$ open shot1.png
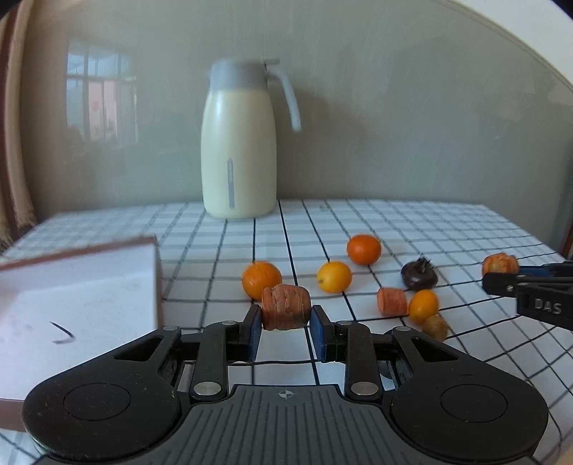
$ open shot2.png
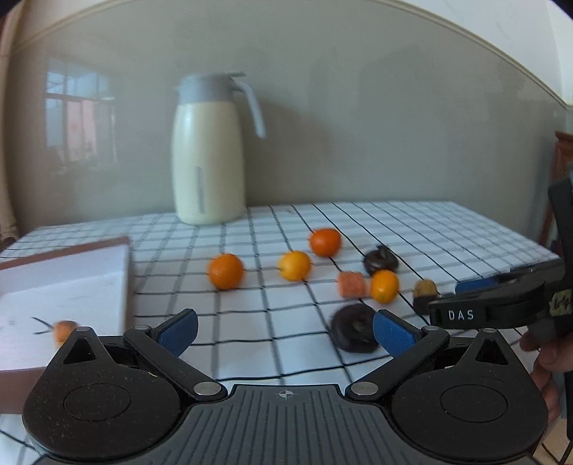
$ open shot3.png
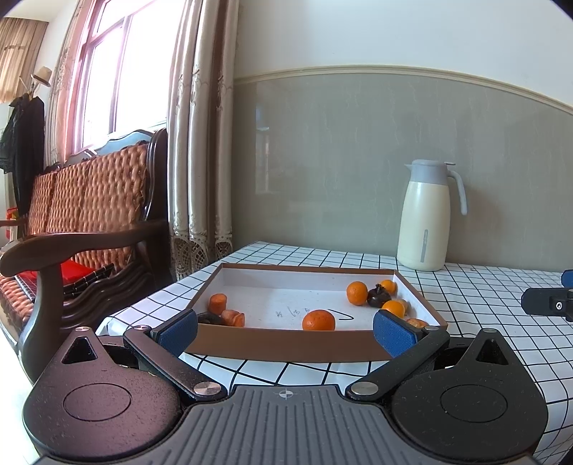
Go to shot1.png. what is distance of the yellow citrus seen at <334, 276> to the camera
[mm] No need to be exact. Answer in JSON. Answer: {"estimate_mm": 267}
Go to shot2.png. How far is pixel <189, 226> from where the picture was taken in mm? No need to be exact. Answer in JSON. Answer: {"estimate_mm": 465}
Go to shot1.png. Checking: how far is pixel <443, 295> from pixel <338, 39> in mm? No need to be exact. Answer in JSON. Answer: {"estimate_mm": 521}
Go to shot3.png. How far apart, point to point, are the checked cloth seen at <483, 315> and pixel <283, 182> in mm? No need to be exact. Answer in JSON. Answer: {"estimate_mm": 666}
